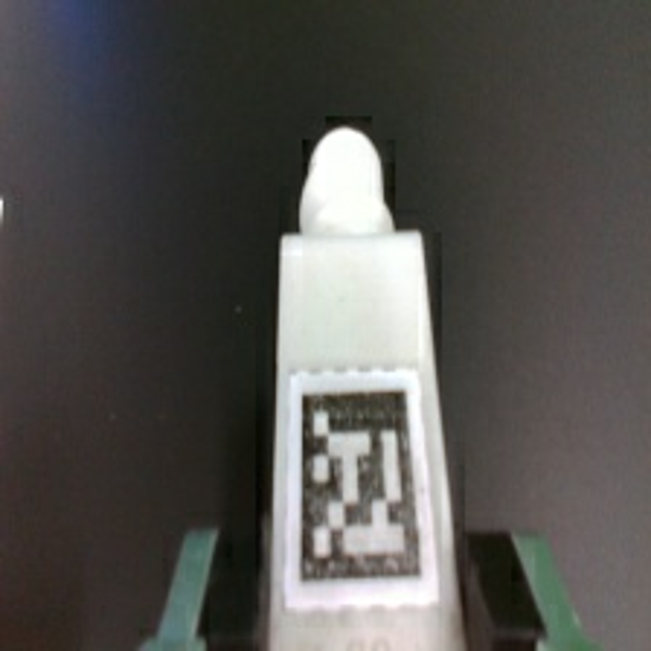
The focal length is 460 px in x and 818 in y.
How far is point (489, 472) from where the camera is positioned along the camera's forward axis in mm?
111

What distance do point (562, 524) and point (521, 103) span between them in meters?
0.084

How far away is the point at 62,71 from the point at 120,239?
0.058 metres

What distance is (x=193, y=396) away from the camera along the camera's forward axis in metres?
0.120

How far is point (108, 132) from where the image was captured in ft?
0.510

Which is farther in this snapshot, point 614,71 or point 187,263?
point 614,71

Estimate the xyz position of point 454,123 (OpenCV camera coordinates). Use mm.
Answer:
(41, -37, 153)

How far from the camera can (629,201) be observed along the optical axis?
5.49 inches

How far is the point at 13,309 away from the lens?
0.432ft

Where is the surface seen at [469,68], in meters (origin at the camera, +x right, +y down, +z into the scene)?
(0.049, -0.050, 0.162)

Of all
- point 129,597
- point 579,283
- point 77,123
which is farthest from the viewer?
point 77,123

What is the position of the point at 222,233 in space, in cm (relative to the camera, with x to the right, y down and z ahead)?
(-3.3, -1.5, 13.9)

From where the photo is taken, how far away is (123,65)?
167mm

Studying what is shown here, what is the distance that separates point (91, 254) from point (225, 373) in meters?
0.050

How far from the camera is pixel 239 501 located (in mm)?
110

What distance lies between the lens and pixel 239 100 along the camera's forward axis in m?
0.159

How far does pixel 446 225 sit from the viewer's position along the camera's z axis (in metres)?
0.138

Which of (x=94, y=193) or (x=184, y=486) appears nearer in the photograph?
(x=184, y=486)

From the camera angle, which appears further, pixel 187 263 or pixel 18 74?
pixel 18 74

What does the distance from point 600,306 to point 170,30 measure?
6.07 inches

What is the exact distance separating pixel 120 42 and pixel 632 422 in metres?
0.179

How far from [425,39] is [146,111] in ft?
0.327

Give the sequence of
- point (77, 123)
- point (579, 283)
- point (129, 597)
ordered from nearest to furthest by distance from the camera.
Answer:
1. point (129, 597)
2. point (579, 283)
3. point (77, 123)
